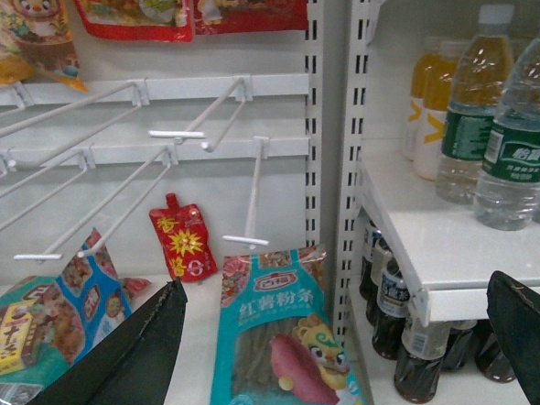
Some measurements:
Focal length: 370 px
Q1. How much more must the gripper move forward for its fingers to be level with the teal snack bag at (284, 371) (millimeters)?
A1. 232 mm

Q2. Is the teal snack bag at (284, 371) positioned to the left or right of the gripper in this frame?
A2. left

